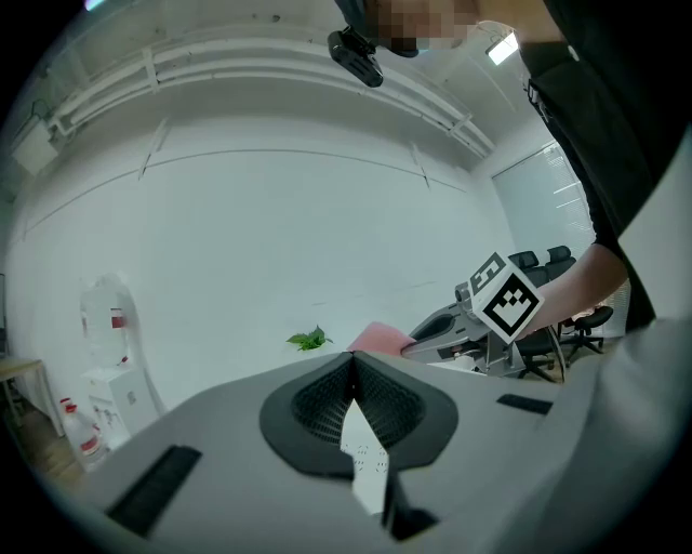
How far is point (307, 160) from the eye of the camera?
3.482ft

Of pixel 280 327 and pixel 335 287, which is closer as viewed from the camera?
pixel 280 327

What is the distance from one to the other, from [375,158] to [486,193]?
199.0 centimetres

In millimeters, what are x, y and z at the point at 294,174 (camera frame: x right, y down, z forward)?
(-370, -701, 1007)

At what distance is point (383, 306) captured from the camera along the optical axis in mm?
1076

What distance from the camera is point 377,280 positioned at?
1.094 m

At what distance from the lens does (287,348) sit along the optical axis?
0.818 metres

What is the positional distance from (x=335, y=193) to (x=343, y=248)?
1.380 ft

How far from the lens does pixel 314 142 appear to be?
111.3 centimetres

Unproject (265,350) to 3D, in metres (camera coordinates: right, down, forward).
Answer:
(-0.442, 0.404, 0.779)

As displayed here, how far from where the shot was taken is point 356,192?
1.162 meters

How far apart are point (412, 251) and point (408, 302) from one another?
1.351ft

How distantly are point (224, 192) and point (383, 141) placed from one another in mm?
1570

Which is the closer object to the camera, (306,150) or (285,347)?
(285,347)

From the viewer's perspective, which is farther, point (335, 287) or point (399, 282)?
point (399, 282)

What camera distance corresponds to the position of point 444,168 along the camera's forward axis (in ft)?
5.827

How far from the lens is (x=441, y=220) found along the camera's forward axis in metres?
1.489
